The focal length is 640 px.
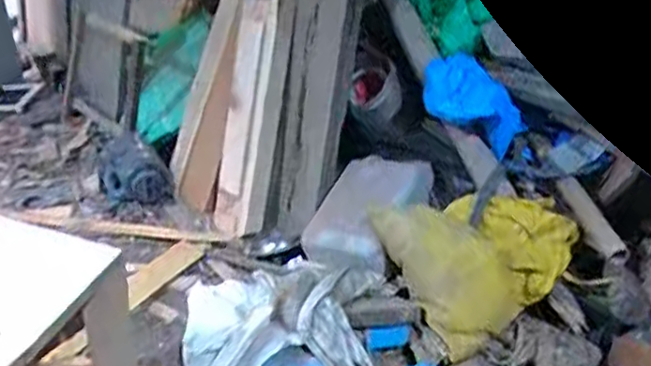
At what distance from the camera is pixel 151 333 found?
1.257 meters

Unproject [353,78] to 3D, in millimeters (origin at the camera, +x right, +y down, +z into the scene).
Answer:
(66, -248, 1508)

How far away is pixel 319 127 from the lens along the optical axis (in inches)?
59.41

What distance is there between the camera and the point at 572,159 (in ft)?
4.142

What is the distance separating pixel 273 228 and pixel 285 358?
1.770 feet

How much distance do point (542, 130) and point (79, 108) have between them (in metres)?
1.749

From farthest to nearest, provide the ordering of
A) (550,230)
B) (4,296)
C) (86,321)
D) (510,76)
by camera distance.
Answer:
(510,76), (550,230), (86,321), (4,296)

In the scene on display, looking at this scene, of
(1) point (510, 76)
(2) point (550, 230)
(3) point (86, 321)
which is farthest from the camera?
(1) point (510, 76)

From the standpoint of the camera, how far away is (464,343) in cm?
111.8

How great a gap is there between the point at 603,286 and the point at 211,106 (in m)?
1.104

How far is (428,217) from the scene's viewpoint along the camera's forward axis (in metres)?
1.275

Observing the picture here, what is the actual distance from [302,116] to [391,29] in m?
0.290

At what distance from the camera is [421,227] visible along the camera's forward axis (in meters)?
1.258

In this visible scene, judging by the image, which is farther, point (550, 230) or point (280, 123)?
point (280, 123)

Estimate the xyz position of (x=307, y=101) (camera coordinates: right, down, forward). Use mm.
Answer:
(-44, -193, 1516)

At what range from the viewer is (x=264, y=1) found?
4.855 ft

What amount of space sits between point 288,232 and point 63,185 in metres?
0.758

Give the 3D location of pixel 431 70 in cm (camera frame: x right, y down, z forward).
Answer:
(21.3, -22.6, 128.2)

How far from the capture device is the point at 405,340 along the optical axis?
1.148 meters

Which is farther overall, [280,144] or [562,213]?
[280,144]

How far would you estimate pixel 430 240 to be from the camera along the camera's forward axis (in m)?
1.221

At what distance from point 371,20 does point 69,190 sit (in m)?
0.999

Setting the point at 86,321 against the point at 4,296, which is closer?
the point at 4,296
